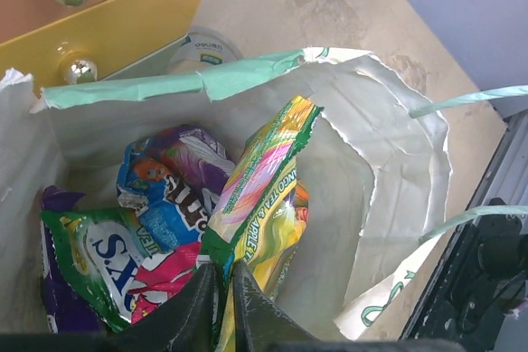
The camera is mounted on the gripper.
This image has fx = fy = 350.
Going 0.04 m along the direction the fingers point: short of the bag seen at (374,163) still? Write 1 for yes and 0 for no.
=> 1
How far should the hand move laterally to line up with the bag seen at (374,163)?
=> Right: 0.078 m
How much space is there between your fingertips and the packet seen at (258,222)?
=> Approximately 0.025 m
